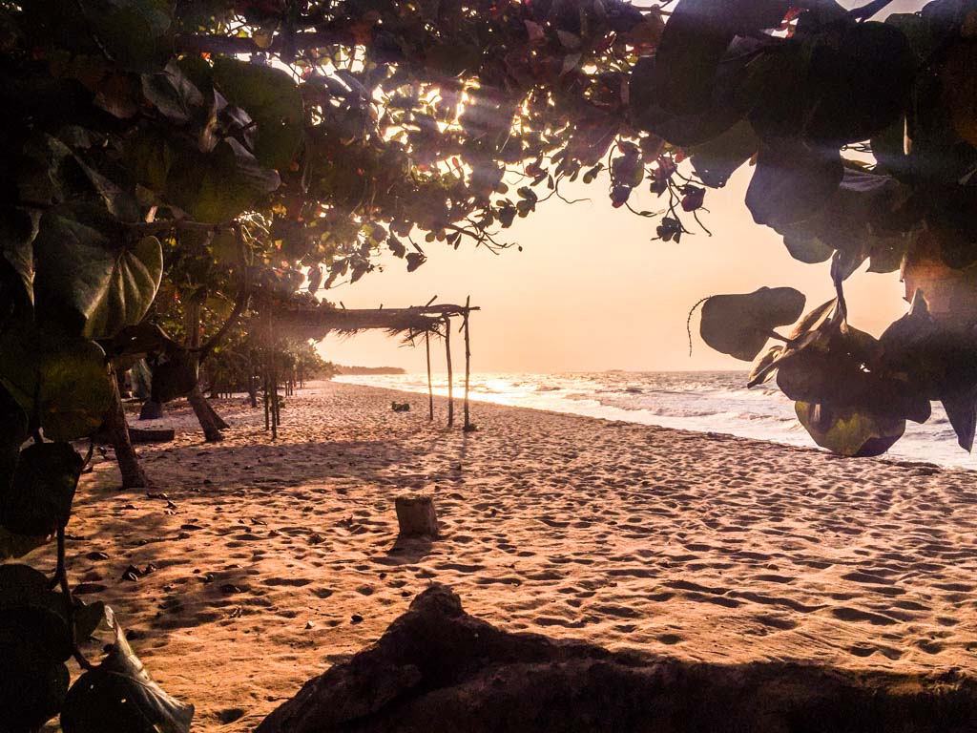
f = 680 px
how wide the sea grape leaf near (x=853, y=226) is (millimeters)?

170 millimeters

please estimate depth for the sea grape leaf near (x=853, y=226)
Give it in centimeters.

102.5 centimeters

